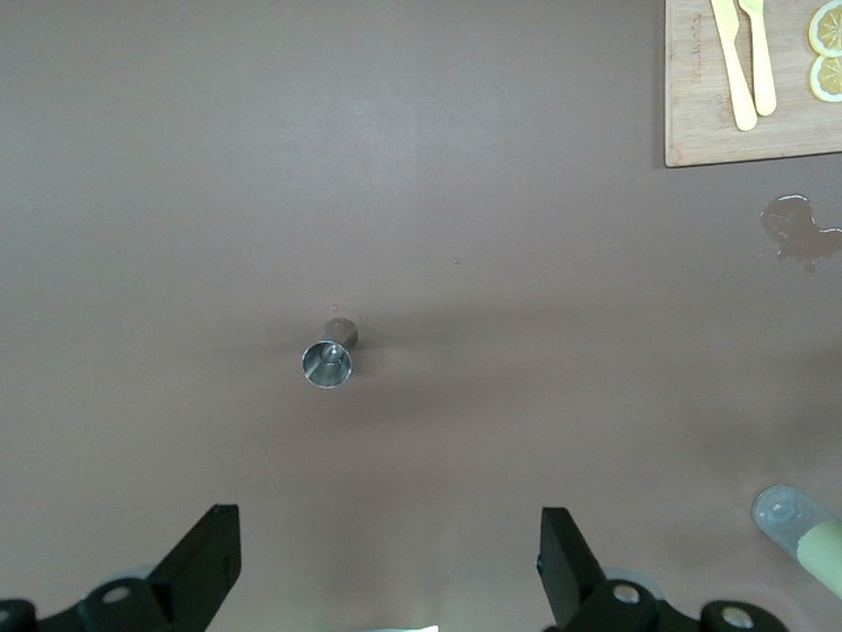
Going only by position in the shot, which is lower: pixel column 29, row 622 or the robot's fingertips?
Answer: pixel column 29, row 622
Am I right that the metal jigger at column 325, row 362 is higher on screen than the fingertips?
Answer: yes
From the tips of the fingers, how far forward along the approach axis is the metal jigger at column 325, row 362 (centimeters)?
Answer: 34.3
